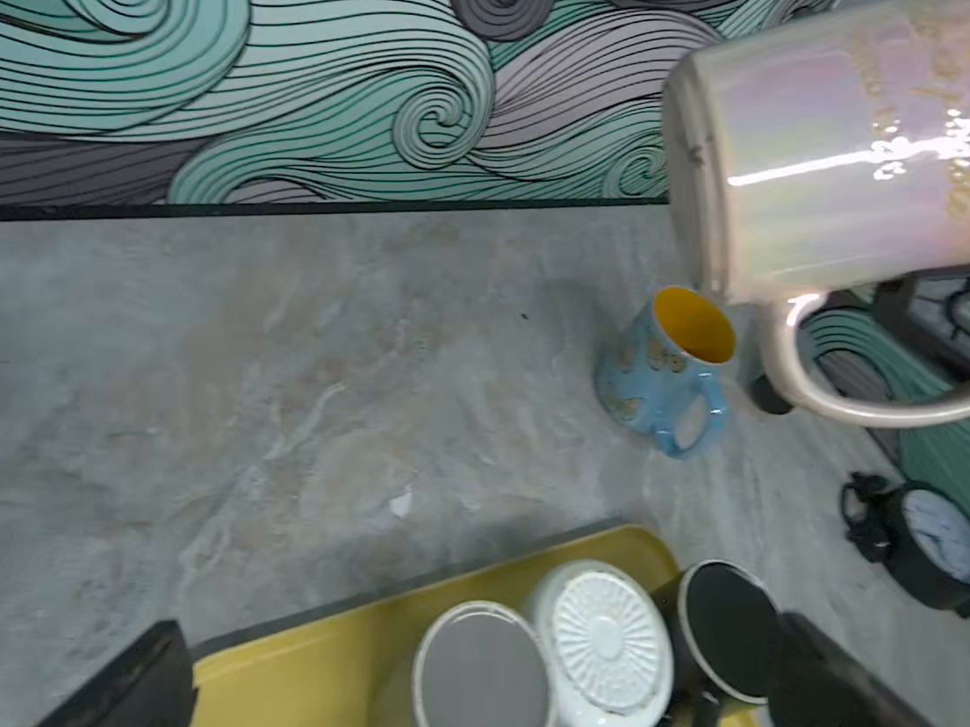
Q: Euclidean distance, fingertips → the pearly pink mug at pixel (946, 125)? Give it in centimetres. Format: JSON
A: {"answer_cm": 17.7}
